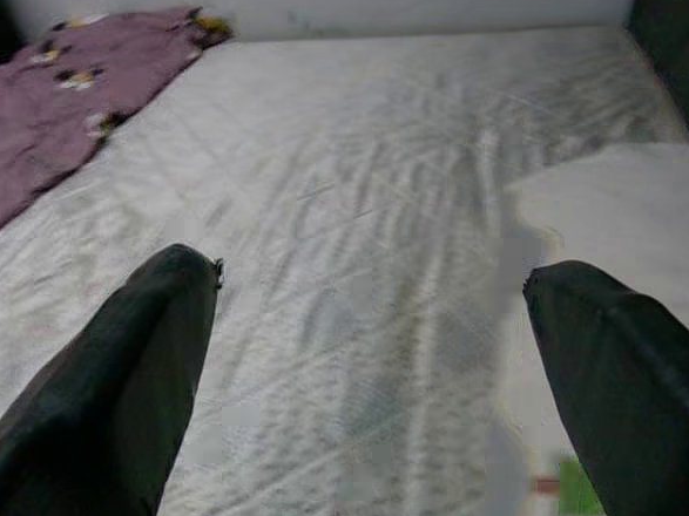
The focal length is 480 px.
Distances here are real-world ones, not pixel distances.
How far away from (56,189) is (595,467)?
993 millimetres

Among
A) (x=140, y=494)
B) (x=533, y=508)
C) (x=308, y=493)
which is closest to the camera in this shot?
(x=140, y=494)

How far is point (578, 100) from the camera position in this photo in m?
0.893

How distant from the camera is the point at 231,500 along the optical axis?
427 millimetres

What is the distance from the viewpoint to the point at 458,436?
45.6 cm

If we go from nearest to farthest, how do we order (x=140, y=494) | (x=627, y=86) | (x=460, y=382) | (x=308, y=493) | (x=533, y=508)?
1. (x=140, y=494)
2. (x=533, y=508)
3. (x=308, y=493)
4. (x=460, y=382)
5. (x=627, y=86)

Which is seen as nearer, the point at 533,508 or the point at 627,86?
the point at 533,508

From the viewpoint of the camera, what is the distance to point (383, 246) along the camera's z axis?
65.9cm

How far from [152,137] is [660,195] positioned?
0.890 m

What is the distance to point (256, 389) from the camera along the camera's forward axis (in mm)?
509

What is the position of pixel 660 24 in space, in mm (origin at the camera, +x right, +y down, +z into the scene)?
(585, -435, 905)

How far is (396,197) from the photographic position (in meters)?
0.738

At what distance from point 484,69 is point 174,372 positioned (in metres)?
1.095

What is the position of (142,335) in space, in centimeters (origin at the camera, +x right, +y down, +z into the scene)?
(-2.8, 1.1, 6.6)

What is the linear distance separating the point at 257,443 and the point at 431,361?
19.7cm

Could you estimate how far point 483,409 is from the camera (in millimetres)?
474

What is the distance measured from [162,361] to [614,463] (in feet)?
0.234

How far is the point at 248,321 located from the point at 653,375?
54.1 cm

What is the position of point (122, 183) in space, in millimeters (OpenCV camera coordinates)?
(-402, -134, 862)

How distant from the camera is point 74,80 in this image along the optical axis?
1.219m

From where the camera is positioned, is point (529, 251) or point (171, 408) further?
point (529, 251)

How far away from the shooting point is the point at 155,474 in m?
0.072

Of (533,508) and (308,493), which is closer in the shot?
(533,508)
